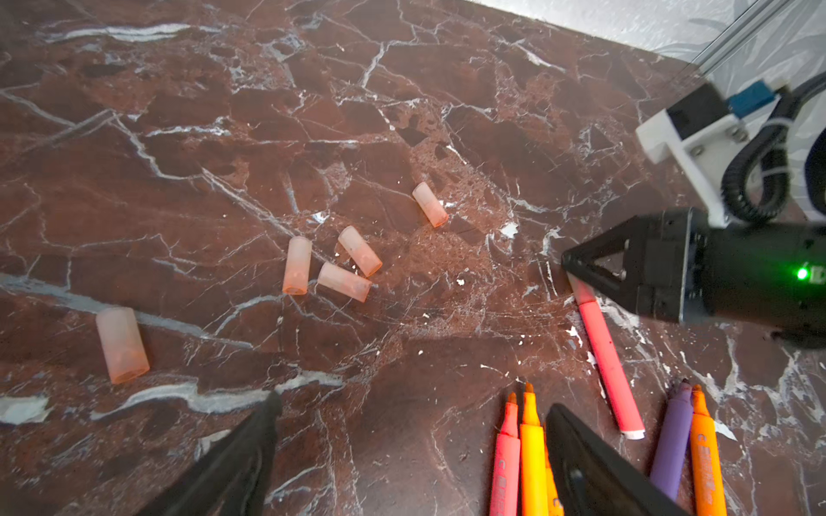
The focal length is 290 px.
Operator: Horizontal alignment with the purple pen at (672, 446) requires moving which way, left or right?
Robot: right
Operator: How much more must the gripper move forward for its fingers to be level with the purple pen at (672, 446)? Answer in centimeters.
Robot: about 7.3 centimeters
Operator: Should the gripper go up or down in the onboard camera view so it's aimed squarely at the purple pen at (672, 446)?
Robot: down
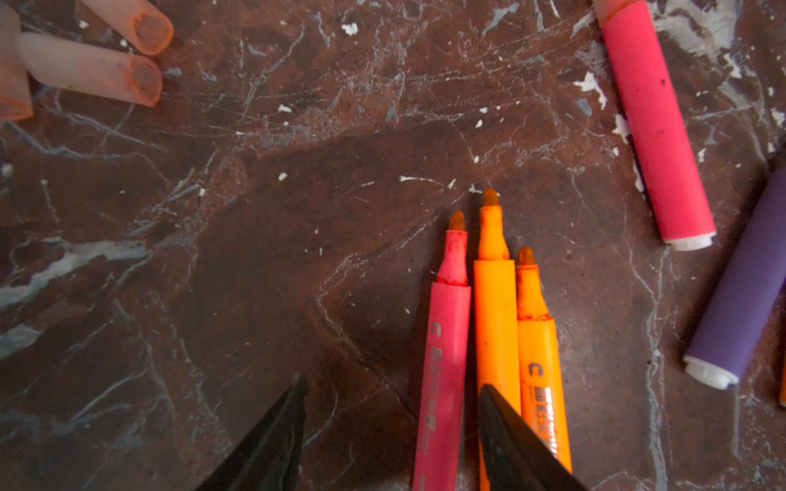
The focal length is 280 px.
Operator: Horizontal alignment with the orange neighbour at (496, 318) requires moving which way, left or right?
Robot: right
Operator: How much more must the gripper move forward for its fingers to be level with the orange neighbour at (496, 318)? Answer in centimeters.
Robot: about 1.9 centimeters
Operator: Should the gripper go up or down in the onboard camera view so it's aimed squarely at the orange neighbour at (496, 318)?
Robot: up
